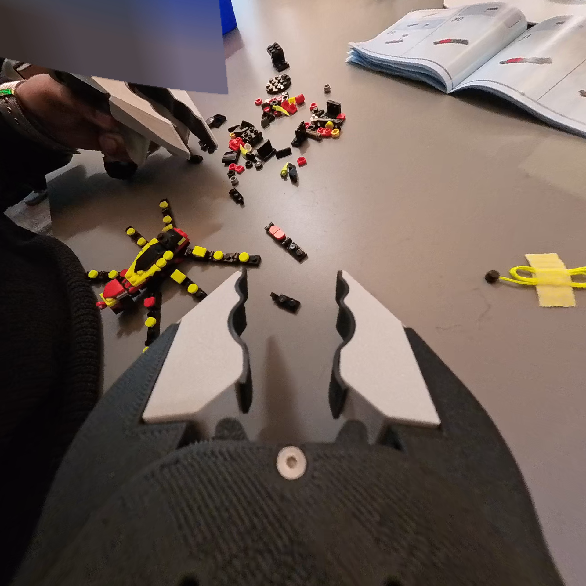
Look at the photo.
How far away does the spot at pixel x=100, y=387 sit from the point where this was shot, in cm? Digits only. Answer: 18.9
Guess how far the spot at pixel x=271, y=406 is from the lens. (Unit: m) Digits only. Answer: 0.153
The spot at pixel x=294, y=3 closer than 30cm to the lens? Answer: No.
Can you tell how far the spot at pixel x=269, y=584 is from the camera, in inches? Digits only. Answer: 1.4
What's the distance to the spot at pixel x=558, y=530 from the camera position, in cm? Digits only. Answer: 10.3
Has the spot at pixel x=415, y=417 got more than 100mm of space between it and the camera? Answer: No.
